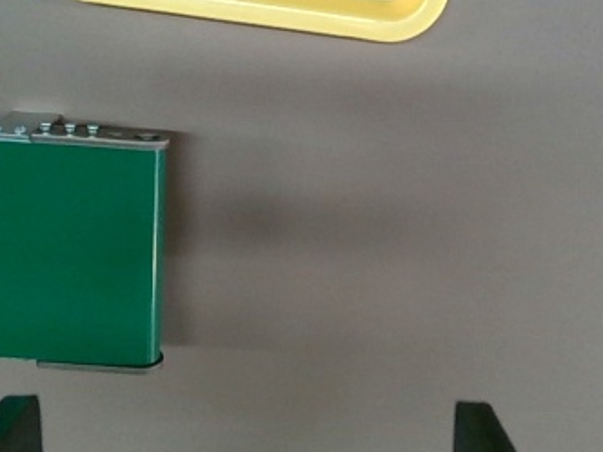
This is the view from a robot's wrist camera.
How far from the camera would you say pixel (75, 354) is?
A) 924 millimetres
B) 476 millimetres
B

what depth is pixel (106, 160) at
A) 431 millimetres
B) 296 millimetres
A

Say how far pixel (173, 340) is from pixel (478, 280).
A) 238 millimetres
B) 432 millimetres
A

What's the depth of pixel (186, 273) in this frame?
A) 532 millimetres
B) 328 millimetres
A

